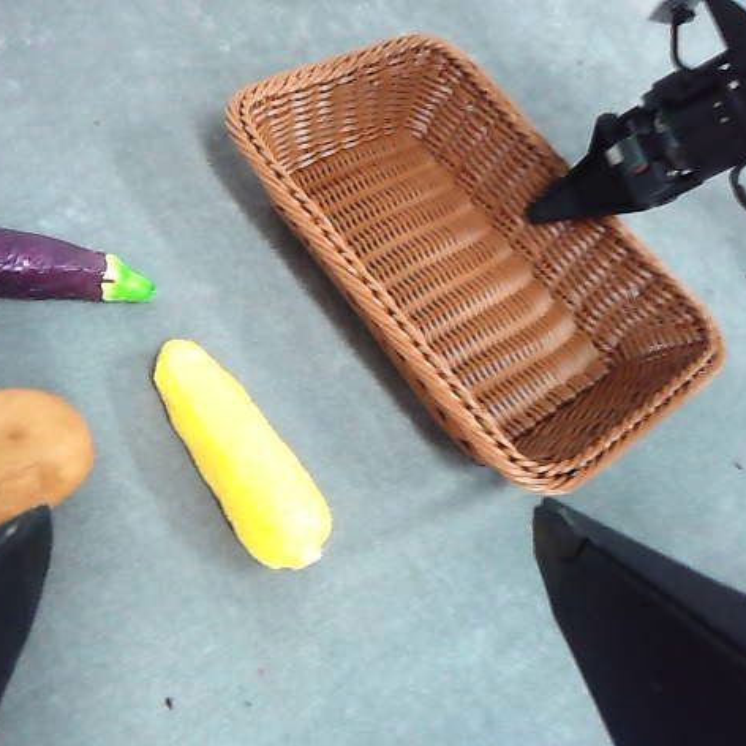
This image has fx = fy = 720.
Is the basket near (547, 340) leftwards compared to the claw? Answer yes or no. No
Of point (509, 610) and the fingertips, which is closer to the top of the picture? The fingertips
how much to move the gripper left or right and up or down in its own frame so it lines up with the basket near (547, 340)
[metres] 0.166 right / 0.068 down
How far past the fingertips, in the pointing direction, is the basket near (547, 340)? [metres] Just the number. 0.336
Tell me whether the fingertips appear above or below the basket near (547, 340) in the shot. Below
